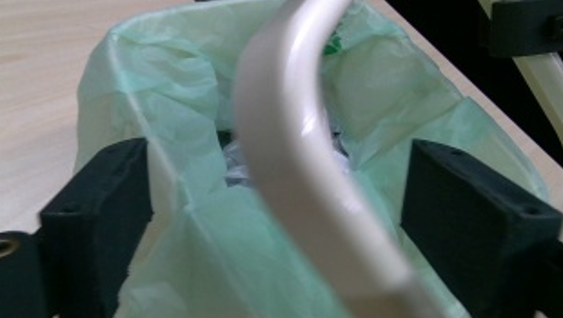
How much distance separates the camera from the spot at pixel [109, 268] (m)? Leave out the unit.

0.069

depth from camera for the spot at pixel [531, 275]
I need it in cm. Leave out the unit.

7.8

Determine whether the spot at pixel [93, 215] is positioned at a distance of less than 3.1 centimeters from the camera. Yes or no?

no

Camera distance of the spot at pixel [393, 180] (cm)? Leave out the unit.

22.6

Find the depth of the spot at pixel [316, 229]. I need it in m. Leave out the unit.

0.083

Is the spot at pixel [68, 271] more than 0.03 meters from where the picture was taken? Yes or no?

yes

